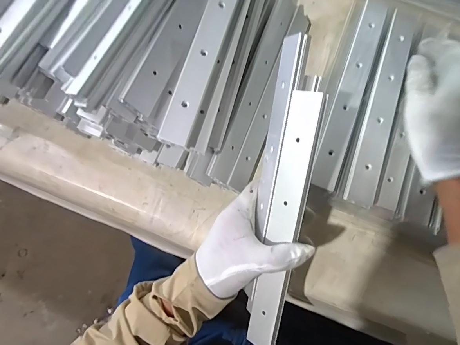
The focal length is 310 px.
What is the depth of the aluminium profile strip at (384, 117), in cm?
36.3
